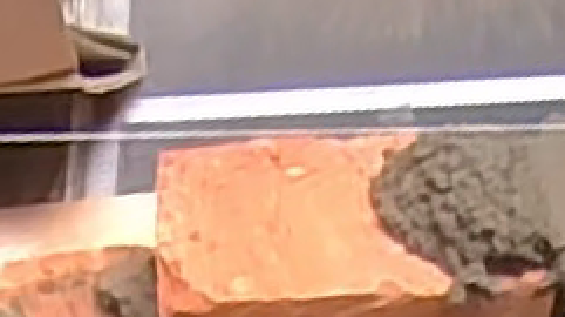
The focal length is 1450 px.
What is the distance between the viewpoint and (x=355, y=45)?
1.654m

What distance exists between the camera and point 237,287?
0.667 m

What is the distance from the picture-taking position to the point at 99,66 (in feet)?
4.992

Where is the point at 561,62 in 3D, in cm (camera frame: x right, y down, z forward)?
(30.9, -10.7, 159.0)

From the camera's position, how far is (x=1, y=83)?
4.150ft

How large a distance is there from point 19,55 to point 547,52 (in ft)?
2.082

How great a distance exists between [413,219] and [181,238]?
0.357 feet

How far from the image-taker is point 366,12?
5.488 ft

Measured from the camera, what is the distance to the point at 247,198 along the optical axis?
0.698 m

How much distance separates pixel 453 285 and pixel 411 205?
4.3 cm

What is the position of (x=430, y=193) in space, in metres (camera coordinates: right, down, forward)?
(0.068, 0.016, 0.667)

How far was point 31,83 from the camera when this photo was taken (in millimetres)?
1264

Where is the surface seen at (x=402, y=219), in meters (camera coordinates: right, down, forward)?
(0.056, 0.029, 0.678)

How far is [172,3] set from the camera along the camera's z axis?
1707 mm

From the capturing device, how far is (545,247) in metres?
0.658
